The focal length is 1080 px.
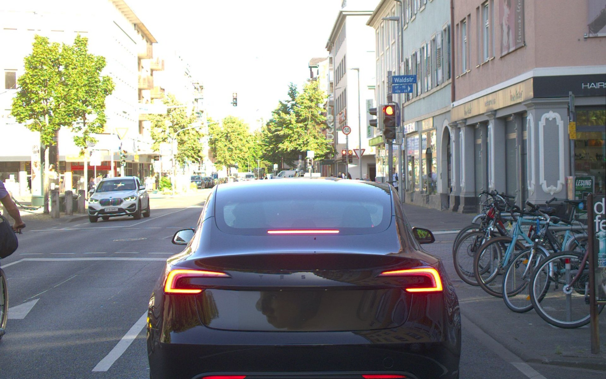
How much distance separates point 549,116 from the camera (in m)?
27.2

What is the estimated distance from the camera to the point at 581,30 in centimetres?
2695

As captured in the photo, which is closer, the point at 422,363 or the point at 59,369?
the point at 422,363

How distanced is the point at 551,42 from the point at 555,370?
20.0m

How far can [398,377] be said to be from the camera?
572 centimetres

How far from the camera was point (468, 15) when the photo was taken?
126 ft

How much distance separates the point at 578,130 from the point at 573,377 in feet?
65.2

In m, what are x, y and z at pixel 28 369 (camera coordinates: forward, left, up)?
(8.40, 2.11, -1.42)

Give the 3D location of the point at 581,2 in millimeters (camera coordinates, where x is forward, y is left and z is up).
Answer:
(26927, -6981, 4531)

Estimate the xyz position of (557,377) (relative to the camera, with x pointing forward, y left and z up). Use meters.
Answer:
(7.91, -1.88, -1.39)

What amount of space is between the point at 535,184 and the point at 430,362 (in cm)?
2506

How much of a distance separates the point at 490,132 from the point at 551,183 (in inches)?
314

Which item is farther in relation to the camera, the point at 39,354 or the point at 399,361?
the point at 39,354

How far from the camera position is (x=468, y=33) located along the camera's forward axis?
1529 inches

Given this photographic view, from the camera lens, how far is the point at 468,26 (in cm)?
3865

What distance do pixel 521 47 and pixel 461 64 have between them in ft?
33.9

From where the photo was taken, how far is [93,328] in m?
10.6

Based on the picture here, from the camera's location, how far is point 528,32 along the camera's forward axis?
28731 mm

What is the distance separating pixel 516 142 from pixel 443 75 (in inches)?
519

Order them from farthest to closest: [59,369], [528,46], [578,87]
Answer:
[528,46] → [578,87] → [59,369]

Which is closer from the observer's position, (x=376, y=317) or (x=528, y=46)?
(x=376, y=317)

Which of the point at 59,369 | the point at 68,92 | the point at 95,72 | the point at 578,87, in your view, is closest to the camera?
the point at 59,369

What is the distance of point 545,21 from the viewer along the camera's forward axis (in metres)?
27.2
